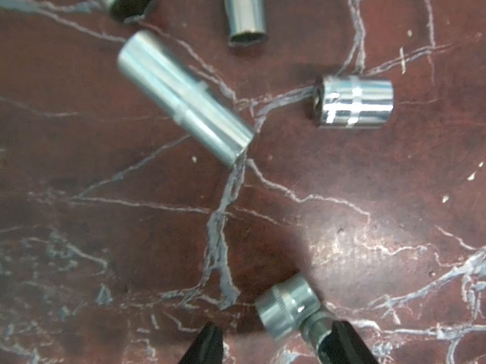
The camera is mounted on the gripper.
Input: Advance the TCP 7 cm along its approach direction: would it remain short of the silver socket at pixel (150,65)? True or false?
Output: False
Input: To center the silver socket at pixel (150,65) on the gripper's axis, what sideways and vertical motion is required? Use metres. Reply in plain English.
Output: The sideways and vertical offset from the gripper's axis to the silver socket at pixel (150,65) is 0.040 m to the left and 0.083 m up.
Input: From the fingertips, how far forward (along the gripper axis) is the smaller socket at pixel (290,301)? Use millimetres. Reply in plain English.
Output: Along the tool axis, the smaller socket at pixel (290,301) sits beyond the tool tip by 10 mm.
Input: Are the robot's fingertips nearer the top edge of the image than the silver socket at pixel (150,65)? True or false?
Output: False.
